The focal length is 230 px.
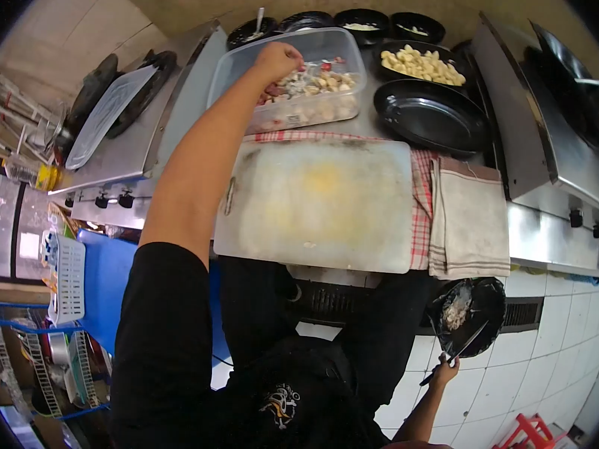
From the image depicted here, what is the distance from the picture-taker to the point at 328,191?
0.379 m

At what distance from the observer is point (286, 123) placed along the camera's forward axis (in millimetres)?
397

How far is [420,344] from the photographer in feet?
2.742

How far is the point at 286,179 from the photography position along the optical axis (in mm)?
399

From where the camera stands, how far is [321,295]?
3.356 ft

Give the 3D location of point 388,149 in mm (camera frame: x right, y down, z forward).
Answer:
(155, -132, 363)

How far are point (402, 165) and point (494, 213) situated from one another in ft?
0.645

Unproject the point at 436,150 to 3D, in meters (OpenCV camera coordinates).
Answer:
(0.247, -0.137, 0.347)

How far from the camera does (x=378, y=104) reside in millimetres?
350

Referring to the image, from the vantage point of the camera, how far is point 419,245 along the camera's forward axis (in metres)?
0.336

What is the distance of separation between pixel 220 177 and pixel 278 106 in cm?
24.6

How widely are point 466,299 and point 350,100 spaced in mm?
930

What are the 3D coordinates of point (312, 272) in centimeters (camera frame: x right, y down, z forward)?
(5.9, 22.0, 103.9)

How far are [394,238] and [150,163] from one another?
41.8 cm

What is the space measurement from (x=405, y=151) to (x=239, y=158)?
0.311 meters

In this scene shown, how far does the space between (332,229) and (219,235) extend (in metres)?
0.213

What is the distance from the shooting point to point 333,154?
0.385 metres

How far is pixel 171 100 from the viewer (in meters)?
0.330
